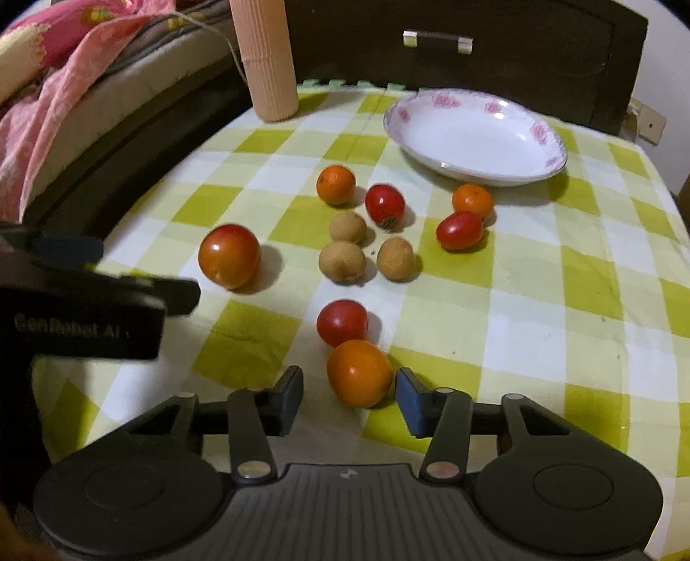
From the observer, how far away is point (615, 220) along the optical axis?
8.75 inches

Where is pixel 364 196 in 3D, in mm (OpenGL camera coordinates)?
(13, 86, -260)

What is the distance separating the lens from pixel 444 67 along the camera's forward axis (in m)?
0.340

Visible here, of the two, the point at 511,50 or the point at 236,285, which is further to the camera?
the point at 511,50

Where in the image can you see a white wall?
(664, 52)

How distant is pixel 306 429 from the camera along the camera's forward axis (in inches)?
6.39

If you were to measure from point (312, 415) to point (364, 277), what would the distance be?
9.7cm

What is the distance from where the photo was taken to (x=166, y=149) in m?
0.321

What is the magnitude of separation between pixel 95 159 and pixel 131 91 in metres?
0.089

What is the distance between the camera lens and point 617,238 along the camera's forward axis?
0.692 feet

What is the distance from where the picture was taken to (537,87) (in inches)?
11.91

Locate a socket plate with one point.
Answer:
(649, 123)

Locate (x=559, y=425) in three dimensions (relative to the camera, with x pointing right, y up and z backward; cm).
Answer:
(5.5, -3.3, -6.6)

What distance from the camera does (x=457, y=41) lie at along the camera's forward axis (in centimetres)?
28.9

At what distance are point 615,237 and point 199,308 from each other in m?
0.353

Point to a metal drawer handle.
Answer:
(438, 39)

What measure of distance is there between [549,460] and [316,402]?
13.4cm

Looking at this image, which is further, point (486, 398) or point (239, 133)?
point (239, 133)

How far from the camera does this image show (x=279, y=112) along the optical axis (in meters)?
0.341

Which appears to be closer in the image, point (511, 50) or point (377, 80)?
point (511, 50)
